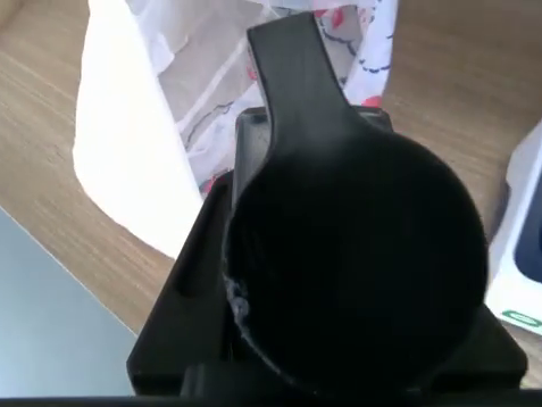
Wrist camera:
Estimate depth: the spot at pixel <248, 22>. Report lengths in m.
roughly 0.345m
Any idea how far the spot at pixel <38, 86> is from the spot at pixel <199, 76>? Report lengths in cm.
roughly 18.9cm
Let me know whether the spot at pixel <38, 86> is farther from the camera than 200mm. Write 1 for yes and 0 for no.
1
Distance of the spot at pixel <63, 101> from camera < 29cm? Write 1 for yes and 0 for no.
0
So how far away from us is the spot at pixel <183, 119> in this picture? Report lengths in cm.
roughly 32.8cm
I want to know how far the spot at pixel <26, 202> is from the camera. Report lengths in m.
roughly 0.334m
